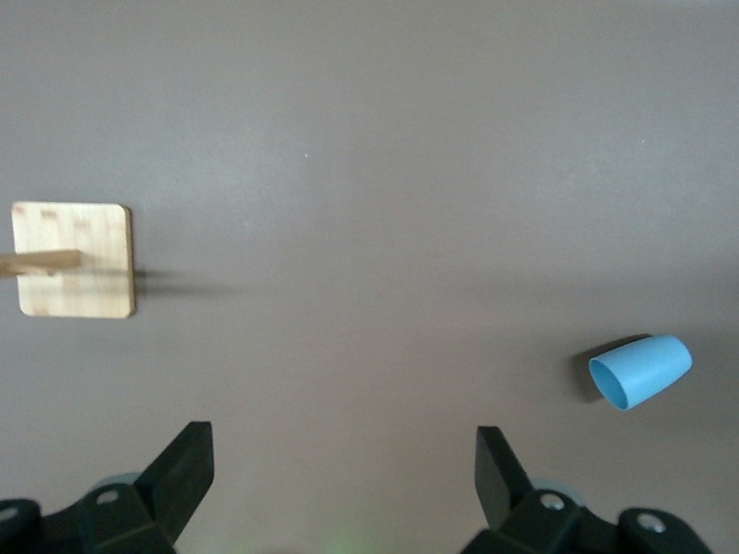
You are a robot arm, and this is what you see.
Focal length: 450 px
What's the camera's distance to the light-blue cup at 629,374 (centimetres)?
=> The depth is 57.0 centimetres.
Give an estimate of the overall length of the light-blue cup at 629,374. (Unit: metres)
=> Roughly 0.127 metres.
